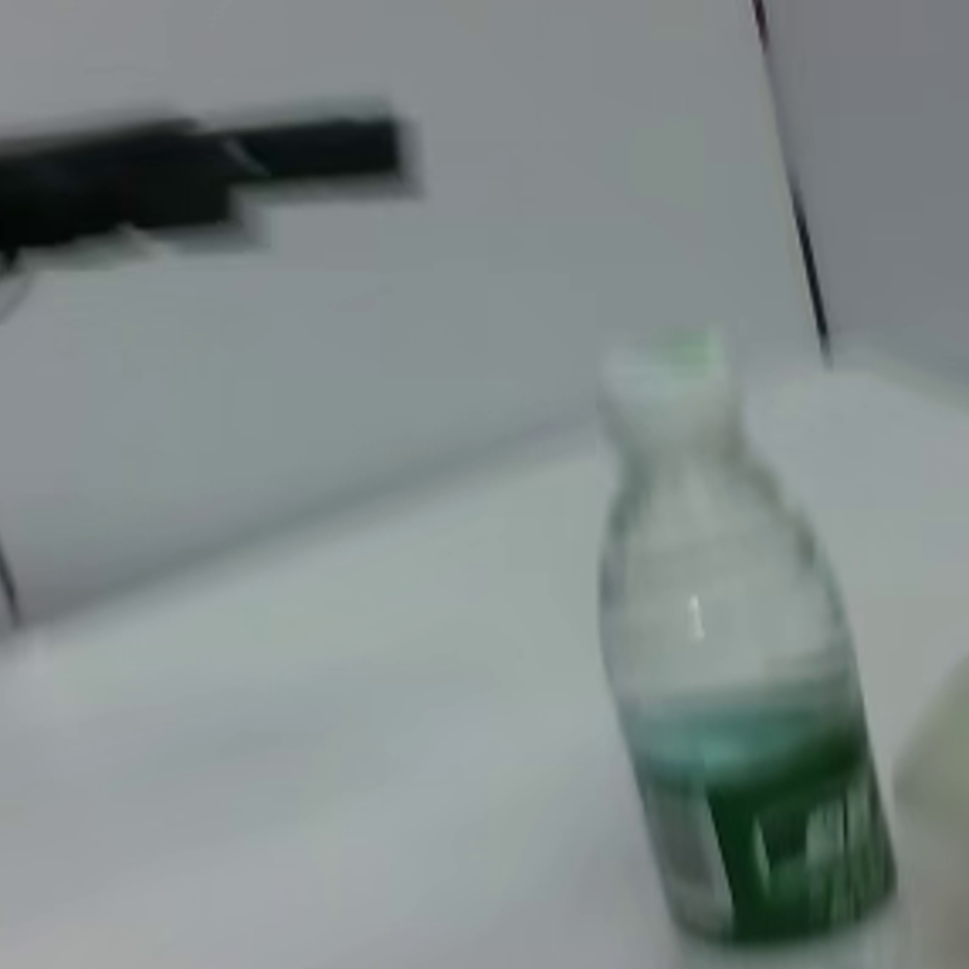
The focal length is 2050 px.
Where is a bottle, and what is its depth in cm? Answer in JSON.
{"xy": [726, 635], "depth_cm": 47.6}
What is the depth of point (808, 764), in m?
0.48
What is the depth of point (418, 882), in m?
0.62
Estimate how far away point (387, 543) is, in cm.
90.2
